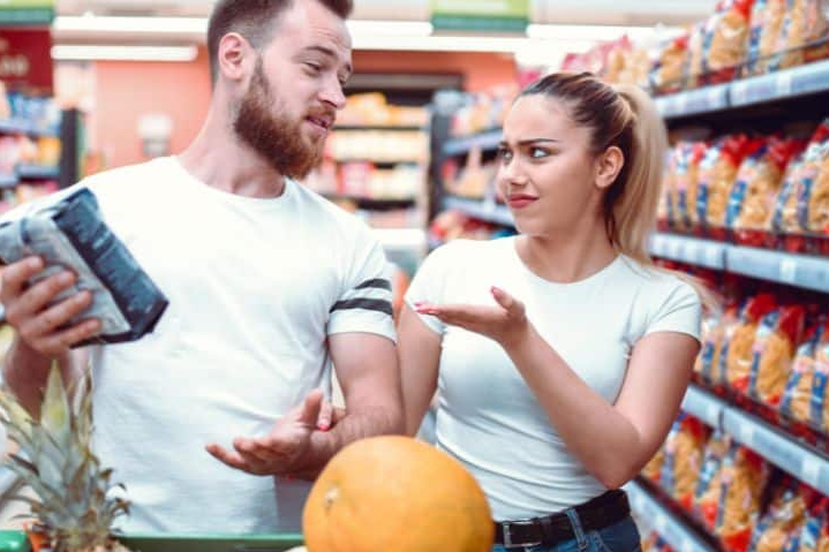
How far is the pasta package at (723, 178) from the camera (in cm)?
366.8
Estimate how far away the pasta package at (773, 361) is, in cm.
327.0
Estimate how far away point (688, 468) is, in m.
3.910
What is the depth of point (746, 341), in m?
3.475
